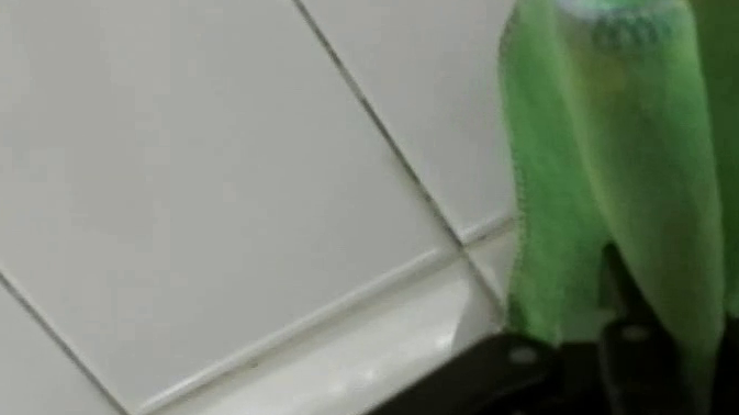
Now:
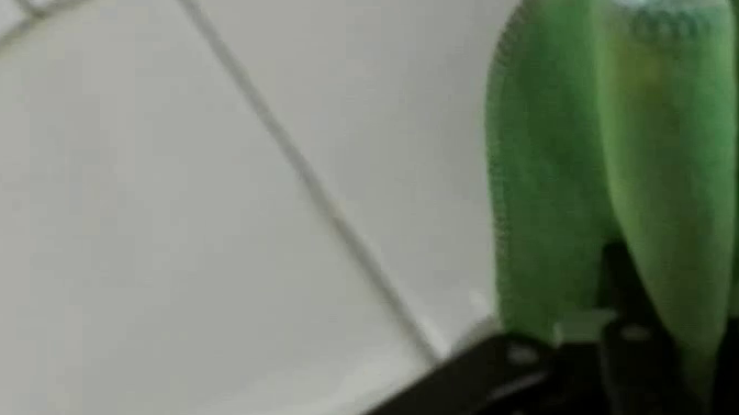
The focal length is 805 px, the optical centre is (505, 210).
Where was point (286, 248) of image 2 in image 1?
[314, 130]
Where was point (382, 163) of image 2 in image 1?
[404, 44]
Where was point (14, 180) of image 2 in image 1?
[58, 69]
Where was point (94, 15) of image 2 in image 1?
out of view
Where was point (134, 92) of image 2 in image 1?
out of view
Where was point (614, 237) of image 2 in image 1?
moved
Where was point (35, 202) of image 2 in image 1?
[78, 90]
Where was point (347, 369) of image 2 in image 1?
[372, 246]
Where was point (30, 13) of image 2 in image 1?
out of view
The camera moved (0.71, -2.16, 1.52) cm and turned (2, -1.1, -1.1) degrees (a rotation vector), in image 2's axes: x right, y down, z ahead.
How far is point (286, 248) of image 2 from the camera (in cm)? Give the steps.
Match in image 1: (314, 130)
Lens distortion: small
With the camera's turn undone = (314, 130) rotated by (-2, 1.1, 1.1) degrees = (332, 155)
Disparity in y = 155 − 248 = -93 px
Pixels from centre = 155 − 210 = -55 px
Depth = (focal length × move down − pixels from centre × move ahead) ÷ disparity = (805 × (-2.16) − (-55) × 1.52) ÷ (-93) = (-1738.8 − (-83.6)) ÷ (-93) = -1655.2 ÷ (-93) = 17.8 cm
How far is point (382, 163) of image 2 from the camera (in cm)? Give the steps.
Match in image 1: (404, 44)
Lens distortion: small
With the camera's turn undone = (404, 44) rotated by (-2, 1.1, 1.1) degrees = (423, 72)
Disparity in y = 72 − 163 = -91 px
Pixels from centre = 72 − 210 = -138 px
Depth = (focal length × move down − pixels from centre × move ahead) ÷ disparity = (805 × (-2.16) − (-138) × 1.52) ÷ (-91) = (-1738.8 − (-209.76)) ÷ (-91) = -1529.04 ÷ (-91) = 16.8 cm
